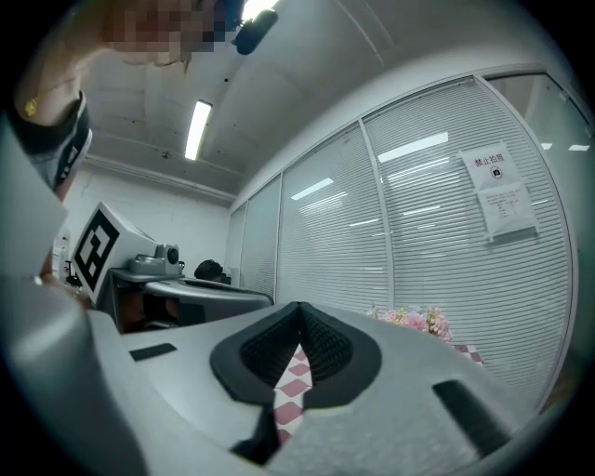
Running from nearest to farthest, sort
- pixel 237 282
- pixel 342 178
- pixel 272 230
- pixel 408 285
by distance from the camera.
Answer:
pixel 408 285 → pixel 342 178 → pixel 272 230 → pixel 237 282

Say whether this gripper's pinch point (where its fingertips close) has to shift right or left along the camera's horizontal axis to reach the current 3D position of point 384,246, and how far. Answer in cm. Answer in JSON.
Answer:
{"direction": "right", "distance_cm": 50.5}

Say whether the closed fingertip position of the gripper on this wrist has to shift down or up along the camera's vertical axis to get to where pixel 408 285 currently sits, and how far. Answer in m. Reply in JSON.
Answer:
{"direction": "down", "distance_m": 0.217}

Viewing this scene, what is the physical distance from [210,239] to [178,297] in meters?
3.566

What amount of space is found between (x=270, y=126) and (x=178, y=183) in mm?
2302

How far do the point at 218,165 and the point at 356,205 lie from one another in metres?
2.925

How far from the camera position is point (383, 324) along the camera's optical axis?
0.066 m

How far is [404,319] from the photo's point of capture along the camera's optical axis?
0.208m

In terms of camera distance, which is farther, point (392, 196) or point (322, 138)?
point (322, 138)

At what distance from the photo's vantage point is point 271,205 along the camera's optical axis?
1817 millimetres

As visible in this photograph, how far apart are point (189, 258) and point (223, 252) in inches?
32.01

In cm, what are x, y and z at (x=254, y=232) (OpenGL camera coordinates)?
(-67.6, 2.3, -206.4)

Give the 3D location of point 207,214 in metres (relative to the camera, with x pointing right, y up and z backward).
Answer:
(-2.238, 0.496, -3.067)

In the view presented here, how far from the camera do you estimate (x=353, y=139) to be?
1013 millimetres

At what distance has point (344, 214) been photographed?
0.979 metres

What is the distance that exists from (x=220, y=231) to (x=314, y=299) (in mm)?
3058

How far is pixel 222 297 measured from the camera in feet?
0.290

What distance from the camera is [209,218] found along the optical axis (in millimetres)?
3085

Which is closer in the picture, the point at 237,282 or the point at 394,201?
the point at 394,201

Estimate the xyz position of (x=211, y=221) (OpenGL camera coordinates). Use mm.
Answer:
(-2143, 312, -3100)

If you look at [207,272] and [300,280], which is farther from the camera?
[300,280]

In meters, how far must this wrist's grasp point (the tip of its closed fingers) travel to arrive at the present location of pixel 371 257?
0.815

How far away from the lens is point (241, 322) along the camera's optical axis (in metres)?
0.072

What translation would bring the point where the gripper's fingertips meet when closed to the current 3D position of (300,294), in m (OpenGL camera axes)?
(0.024, -0.463, -1.040)

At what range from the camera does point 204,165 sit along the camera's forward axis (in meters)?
2.898

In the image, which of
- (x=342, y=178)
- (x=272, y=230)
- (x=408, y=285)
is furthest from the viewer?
(x=272, y=230)

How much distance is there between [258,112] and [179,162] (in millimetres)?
2296
